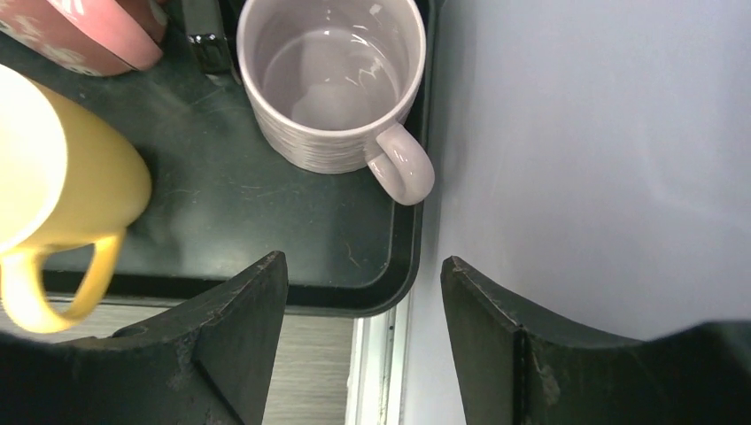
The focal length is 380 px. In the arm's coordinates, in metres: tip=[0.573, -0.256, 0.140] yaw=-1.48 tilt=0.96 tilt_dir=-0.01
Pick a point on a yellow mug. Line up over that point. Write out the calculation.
Yellow mug: pixel (73, 173)
Where the gripper would land: (340, 256)
Error right in the picture: about -0.118 m
Error up in the picture: about 0.037 m
Picture right, in the arm's axes = (cos(yaw), sin(yaw)) = (cos(-1.48), sin(-1.48)) = (0.091, -0.996)
Picture up, in the arm's axes = (-sin(yaw), cos(yaw)) = (0.996, 0.091)
Move = error right * picture right + error up * picture up = -0.118 * (0.091, -0.996) + 0.037 * (0.996, 0.091) = (0.026, 0.121) m
Target = tip + move = (0.573, -0.256) + (0.026, 0.121) = (0.599, -0.135) m
Distance to move = sqrt(0.026^2 + 0.121^2) = 0.124 m
Already lined up (within 0.02 m)? 0.124 >= 0.02, so no
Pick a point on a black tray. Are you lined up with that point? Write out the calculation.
Black tray: pixel (238, 207)
Where the gripper would land: (340, 256)
Error right in the picture: about -0.068 m
Error up in the picture: about 0.032 m
Picture right, in the arm's axes = (cos(yaw), sin(yaw)) = (cos(-1.48), sin(-1.48)) = (0.091, -0.996)
Picture up, in the arm's axes = (-sin(yaw), cos(yaw)) = (0.996, 0.091)
Move = error right * picture right + error up * picture up = -0.068 * (0.091, -0.996) + 0.032 * (0.996, 0.091) = (0.026, 0.071) m
Target = tip + move = (0.573, -0.256) + (0.026, 0.071) = (0.599, -0.185) m
Distance to move = sqrt(0.026^2 + 0.071^2) = 0.076 m
Lined up (within 0.02 m)? 0.076 >= 0.02, so no
